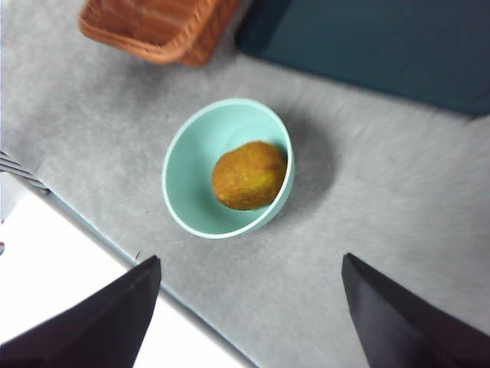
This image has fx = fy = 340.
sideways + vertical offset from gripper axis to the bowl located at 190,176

left 0.06 m, then down 0.04 m

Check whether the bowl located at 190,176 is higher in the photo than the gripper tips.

yes

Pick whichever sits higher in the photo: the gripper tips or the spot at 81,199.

the spot at 81,199

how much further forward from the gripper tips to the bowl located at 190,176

about 0.21 m

